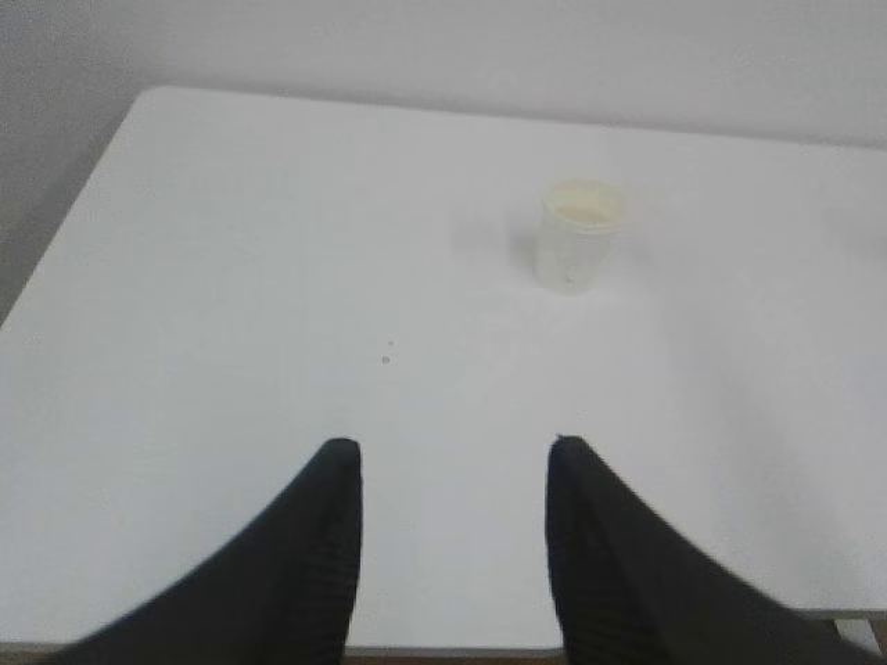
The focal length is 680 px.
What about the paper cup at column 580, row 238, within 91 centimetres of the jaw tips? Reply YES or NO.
YES
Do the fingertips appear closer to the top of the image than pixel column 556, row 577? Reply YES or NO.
YES
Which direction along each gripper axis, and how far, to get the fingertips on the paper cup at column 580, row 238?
right by 8.9 centimetres, down by 4.9 centimetres, forward by 35.3 centimetres
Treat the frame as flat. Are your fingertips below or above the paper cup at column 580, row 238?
below
